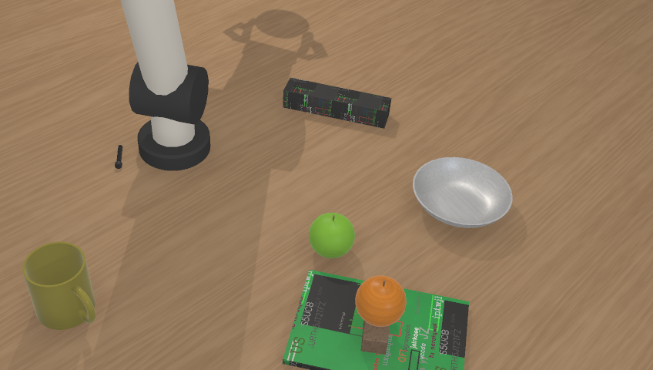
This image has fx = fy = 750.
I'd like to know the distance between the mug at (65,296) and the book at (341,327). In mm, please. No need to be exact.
378
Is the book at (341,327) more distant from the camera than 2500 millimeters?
Nope
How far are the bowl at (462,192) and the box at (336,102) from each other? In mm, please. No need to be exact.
296
